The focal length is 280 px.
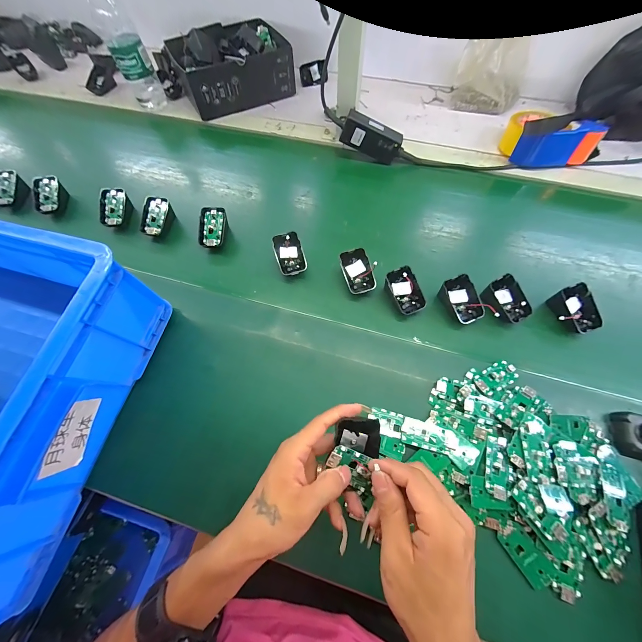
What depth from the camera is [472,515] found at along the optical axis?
0.318m

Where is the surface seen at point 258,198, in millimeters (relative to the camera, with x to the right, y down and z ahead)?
(-121, -238, 542)

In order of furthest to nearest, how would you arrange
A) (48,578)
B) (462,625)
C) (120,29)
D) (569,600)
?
(120,29) > (48,578) > (569,600) > (462,625)

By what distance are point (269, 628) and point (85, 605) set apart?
1.469ft

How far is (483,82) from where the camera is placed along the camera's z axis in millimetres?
599

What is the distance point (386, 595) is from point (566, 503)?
0.799ft

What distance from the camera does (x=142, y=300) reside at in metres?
0.368

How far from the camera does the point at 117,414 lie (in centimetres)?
37.1

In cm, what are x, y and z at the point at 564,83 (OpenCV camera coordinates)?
(57.1, -55.7, 65.1)

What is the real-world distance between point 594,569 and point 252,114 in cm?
94.7

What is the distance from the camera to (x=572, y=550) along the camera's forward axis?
0.302 m

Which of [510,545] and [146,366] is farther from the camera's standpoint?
[146,366]

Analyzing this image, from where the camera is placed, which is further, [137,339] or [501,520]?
[137,339]

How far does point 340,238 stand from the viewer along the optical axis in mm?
502

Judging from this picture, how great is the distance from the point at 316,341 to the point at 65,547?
494 millimetres

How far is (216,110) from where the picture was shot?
63.2 centimetres

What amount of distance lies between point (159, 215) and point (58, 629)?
0.761 m

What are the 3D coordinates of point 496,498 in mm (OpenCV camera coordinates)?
(196, 198, 310)

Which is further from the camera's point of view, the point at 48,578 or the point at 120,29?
the point at 120,29

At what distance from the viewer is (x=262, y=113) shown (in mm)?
653

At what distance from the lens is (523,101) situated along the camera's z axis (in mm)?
669

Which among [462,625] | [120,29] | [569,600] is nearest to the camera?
[462,625]

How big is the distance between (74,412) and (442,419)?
0.433m
